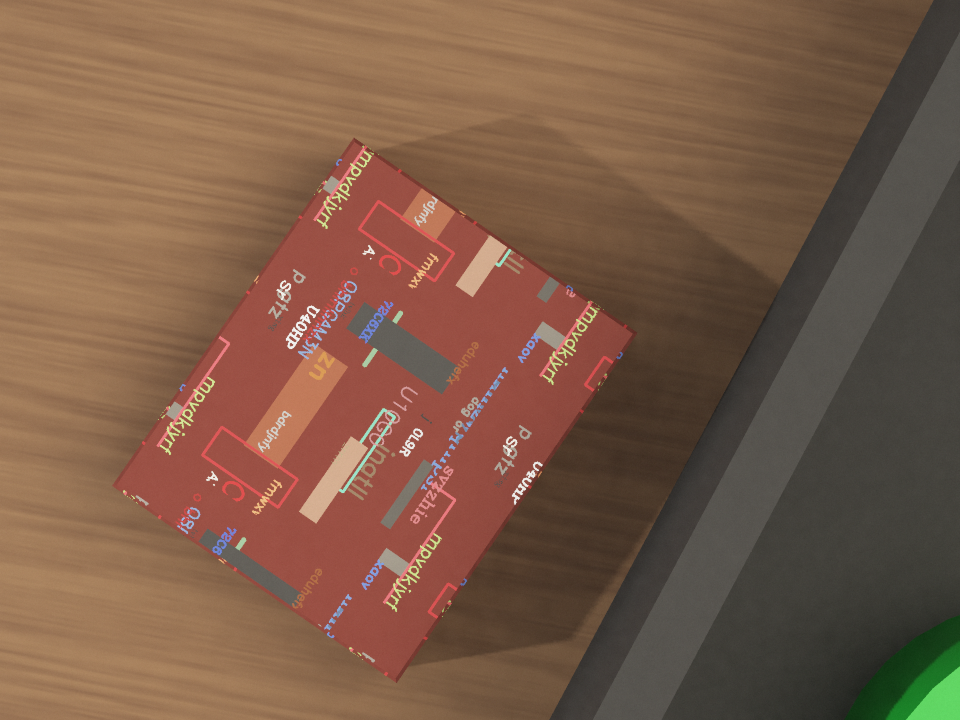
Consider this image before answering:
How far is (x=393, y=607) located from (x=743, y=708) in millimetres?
85

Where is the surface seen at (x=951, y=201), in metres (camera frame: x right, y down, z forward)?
(0.107, -0.036, 0.473)

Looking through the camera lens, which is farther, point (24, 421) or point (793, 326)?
point (24, 421)

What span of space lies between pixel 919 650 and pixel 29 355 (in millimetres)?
209

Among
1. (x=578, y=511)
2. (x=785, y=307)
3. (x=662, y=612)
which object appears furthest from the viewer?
(x=578, y=511)

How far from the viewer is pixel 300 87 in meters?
0.477

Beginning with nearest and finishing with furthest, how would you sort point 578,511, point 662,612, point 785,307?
point 662,612 → point 785,307 → point 578,511

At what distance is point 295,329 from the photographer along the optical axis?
0.446 m

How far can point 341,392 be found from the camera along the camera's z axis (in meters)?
0.446

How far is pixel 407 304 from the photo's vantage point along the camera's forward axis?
1.465 ft

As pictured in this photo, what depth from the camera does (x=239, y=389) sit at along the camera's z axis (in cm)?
44.6

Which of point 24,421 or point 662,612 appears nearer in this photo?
point 662,612

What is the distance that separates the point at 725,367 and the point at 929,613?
0.072 meters

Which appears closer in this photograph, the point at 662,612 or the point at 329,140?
the point at 662,612

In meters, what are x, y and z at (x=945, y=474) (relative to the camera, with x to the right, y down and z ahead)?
(0.105, 0.026, 0.471)

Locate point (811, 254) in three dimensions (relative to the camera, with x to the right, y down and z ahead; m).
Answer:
(0.071, -0.023, 0.449)

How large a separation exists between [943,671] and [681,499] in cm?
6.5

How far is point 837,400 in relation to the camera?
0.472 meters

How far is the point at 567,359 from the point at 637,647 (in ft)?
0.242

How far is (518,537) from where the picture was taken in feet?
1.554

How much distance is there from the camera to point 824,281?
404mm

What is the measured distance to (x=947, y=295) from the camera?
1.550 ft

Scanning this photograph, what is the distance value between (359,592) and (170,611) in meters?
0.053
